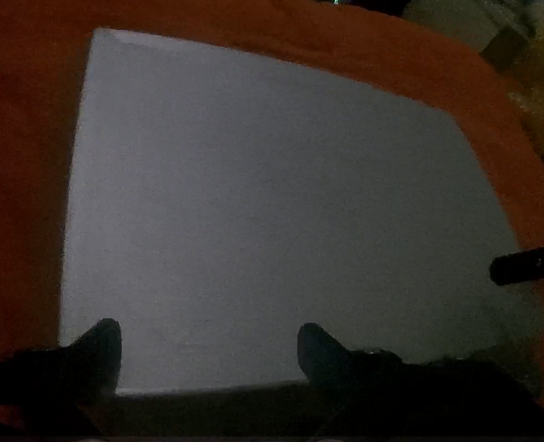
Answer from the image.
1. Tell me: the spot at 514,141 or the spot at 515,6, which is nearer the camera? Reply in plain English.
Looks like the spot at 514,141.
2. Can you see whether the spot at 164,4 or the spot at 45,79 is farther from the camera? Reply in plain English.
The more distant is the spot at 164,4.
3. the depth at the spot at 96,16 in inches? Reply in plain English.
Somewhere near 18.0 inches.
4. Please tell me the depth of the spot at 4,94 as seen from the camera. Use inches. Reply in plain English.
Roughly 13.3 inches from the viewpoint.
